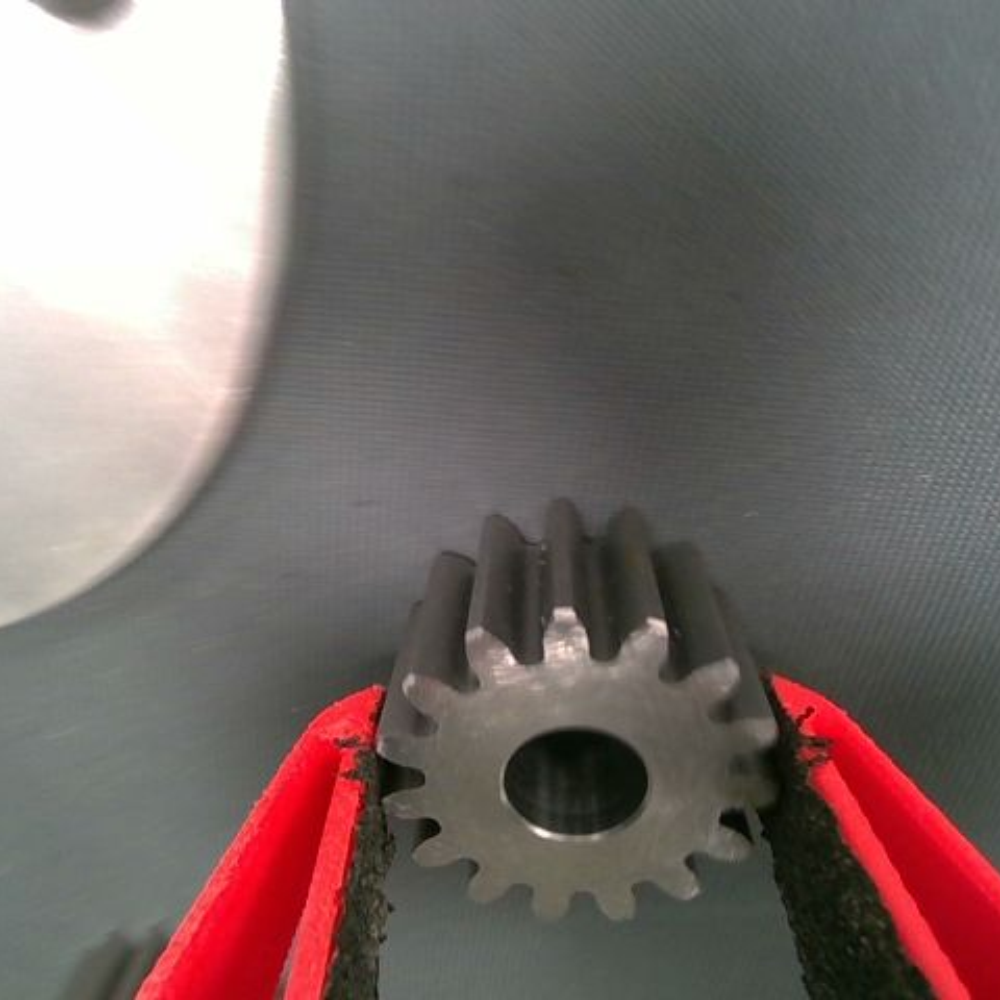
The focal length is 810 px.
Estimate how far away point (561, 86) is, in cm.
7.9
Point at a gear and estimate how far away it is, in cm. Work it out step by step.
Location: (578, 707)
Opposite edges: (384, 709), (769, 709)
Span in the image = 769 − 384 = 385 px
True span ≈ 3.9 cm
Depth = focal length × true span / span in the image = 810 × 3.9 / 385 = 8.2 cm
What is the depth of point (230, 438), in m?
0.096
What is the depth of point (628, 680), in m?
0.077
